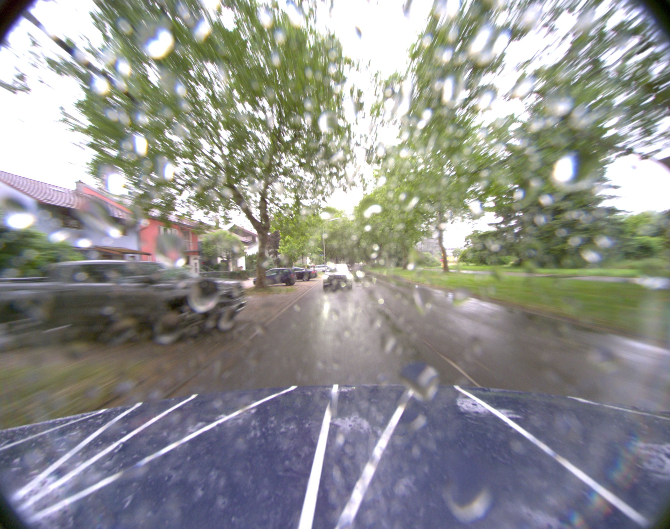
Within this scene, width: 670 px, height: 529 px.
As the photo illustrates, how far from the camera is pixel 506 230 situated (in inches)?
1148

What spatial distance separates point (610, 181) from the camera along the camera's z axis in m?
22.4

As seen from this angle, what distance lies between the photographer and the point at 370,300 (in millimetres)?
10365

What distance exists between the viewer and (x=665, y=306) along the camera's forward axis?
5739 millimetres

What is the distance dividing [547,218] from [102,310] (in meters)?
39.5

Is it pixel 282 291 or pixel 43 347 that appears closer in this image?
pixel 43 347

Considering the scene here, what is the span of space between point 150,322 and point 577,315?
10045mm

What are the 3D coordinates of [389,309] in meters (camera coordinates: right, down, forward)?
(1.86, 1.49, 8.26)

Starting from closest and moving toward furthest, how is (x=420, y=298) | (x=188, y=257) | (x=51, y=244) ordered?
(x=420, y=298) < (x=51, y=244) < (x=188, y=257)

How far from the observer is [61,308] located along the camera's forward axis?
477cm

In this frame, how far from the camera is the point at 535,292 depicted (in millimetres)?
8977

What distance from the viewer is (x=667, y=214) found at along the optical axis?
6.72 metres

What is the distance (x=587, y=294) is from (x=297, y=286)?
15.2 m

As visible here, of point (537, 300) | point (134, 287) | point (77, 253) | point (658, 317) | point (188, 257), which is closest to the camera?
point (134, 287)

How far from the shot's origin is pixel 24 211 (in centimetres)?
1386

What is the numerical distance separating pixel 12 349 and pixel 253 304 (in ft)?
21.0

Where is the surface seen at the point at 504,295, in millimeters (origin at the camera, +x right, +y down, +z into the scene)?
(6481, 1098, 9089)

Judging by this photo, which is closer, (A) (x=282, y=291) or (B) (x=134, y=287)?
(B) (x=134, y=287)

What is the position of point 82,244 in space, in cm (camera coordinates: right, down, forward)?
(-1751, -158, 1621)

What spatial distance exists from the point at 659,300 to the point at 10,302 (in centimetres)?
1541

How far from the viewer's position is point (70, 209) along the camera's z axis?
15.0 metres

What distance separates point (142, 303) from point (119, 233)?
71.8 feet

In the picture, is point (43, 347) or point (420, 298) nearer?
point (43, 347)
